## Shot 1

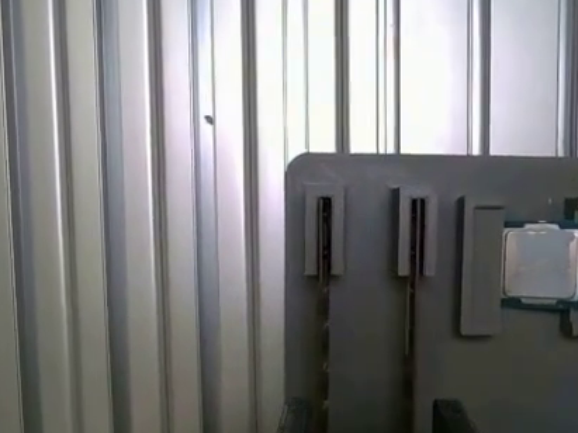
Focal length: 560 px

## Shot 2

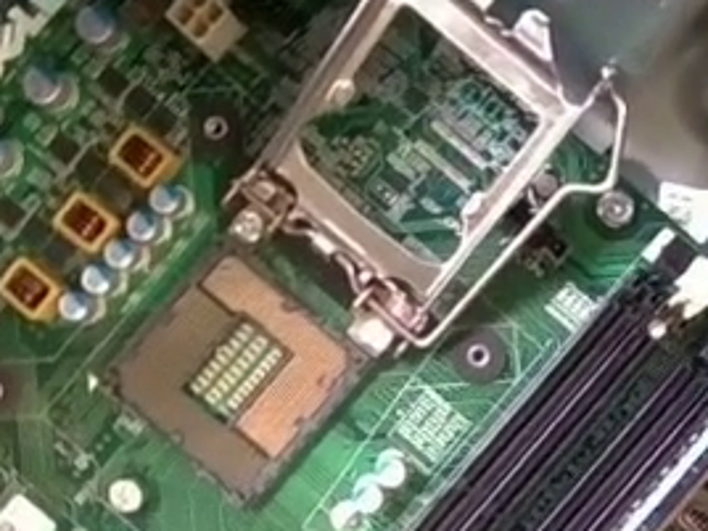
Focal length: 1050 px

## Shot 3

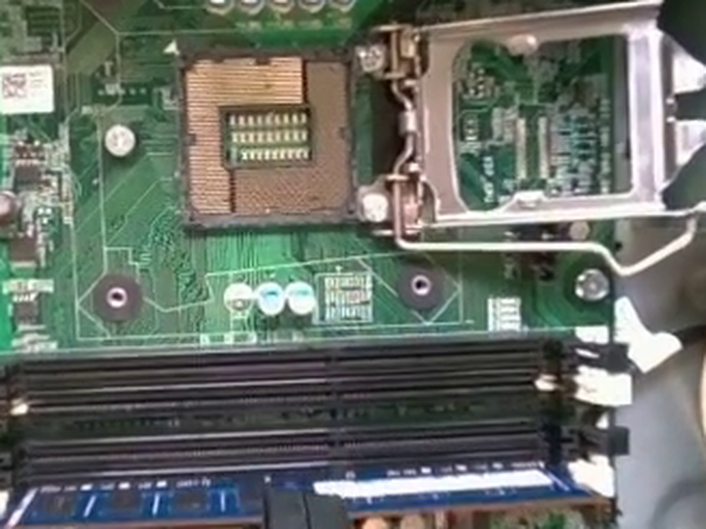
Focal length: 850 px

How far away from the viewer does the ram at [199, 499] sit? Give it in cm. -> 19.1 cm
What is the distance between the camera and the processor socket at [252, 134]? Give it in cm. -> 20.5 cm
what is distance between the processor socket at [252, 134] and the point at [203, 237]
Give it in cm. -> 2.8 cm
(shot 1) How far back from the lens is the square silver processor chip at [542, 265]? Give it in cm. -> 22.0 cm
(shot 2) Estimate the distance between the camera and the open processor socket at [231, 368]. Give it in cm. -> 22.9 cm
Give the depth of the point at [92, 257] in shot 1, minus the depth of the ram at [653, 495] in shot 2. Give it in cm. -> 4.2 cm
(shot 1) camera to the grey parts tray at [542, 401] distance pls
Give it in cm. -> 22.7 cm
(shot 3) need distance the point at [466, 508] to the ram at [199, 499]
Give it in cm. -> 6.0 cm
